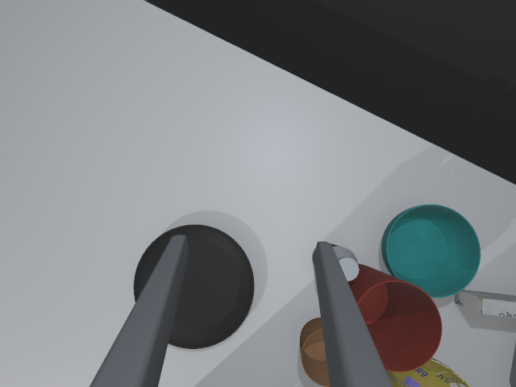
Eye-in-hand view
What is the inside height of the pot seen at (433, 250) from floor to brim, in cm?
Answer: roughly 5.9 centimetres
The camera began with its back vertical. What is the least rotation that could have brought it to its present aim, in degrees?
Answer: roughly 84 deg
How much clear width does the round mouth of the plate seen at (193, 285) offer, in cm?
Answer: roughly 20.3 centimetres
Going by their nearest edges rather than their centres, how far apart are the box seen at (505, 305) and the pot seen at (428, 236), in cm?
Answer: roughly 2.2 centimetres
